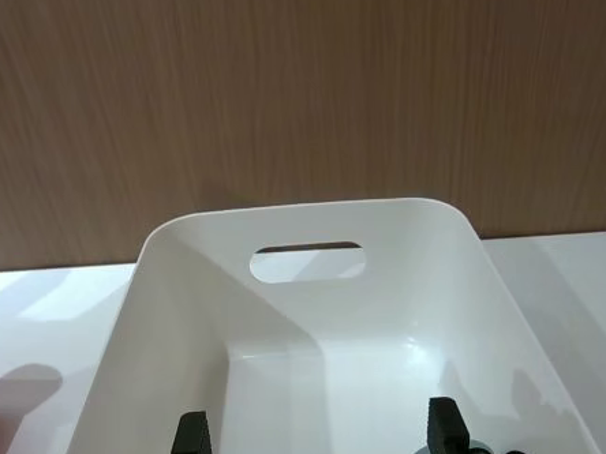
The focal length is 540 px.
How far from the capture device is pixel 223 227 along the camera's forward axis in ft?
1.14

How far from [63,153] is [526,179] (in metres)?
0.40

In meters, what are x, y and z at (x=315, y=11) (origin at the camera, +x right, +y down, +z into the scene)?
(0.009, -0.156, 0.396)

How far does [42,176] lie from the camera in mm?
467

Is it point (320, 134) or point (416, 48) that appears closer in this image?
point (416, 48)

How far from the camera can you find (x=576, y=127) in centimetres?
44.3

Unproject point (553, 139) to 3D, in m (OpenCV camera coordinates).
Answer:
(0.209, -0.073, 0.449)

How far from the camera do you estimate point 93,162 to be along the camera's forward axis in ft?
1.51

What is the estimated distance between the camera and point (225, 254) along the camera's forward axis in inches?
14.04

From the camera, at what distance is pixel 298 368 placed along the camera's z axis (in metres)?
0.38

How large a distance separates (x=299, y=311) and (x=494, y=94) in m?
0.23

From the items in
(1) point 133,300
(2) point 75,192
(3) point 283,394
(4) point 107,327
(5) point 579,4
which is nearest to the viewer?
(1) point 133,300

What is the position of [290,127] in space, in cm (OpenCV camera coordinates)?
(-1.1, -8.1, 44.5)

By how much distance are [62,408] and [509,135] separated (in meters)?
0.40

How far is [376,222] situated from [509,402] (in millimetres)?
137

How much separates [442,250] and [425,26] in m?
0.17

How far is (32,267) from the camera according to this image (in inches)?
20.50

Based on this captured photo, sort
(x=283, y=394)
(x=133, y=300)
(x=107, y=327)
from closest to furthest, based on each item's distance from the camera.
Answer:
1. (x=133, y=300)
2. (x=283, y=394)
3. (x=107, y=327)

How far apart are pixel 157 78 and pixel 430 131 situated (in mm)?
222

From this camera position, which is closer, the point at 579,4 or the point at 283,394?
the point at 283,394

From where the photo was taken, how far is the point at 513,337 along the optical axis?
0.25 metres

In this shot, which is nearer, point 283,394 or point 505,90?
point 283,394

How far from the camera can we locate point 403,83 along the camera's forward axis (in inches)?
16.72
